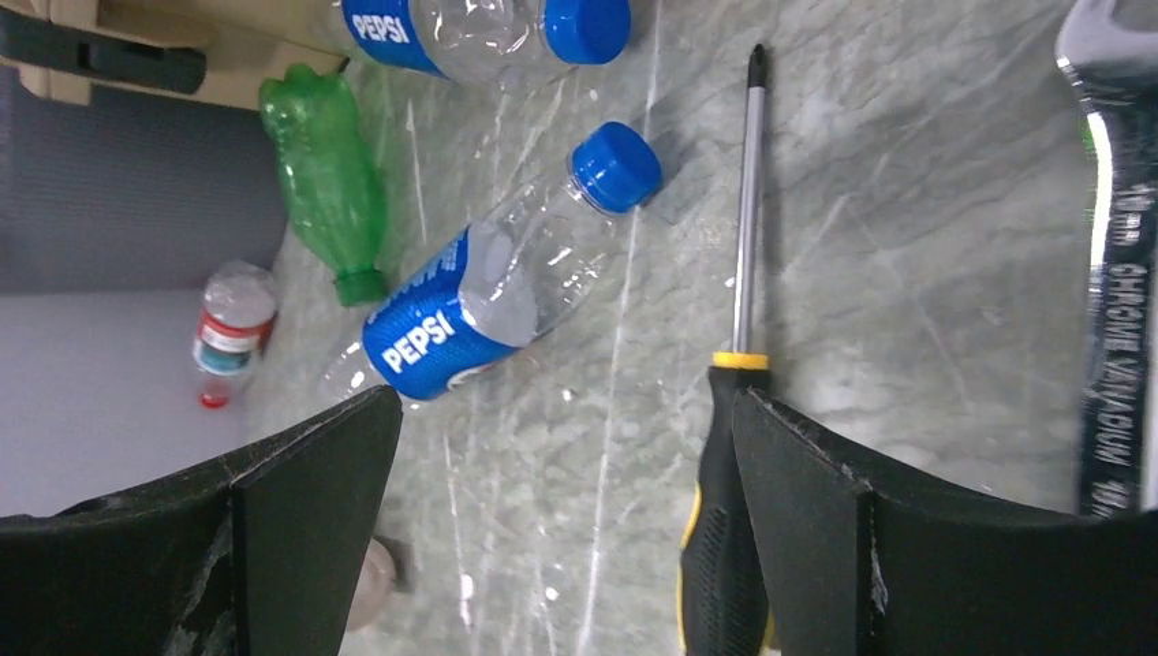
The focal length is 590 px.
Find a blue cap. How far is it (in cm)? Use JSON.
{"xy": [616, 171], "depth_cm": 20.8}
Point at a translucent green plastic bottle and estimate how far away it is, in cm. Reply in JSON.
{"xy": [331, 183], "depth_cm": 38.0}
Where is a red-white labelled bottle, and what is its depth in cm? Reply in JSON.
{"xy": [239, 299], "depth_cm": 57.6}
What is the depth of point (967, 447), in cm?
14.9
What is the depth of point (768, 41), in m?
0.191
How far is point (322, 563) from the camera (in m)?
0.106
